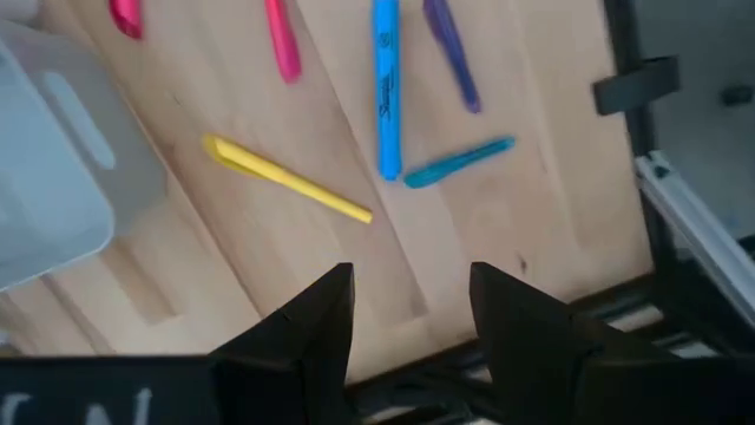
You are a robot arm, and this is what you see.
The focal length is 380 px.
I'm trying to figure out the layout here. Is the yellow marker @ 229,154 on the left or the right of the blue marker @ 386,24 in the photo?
Left.
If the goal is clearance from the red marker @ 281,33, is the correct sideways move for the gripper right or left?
Right.
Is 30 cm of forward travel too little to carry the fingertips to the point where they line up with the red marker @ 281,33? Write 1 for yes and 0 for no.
0
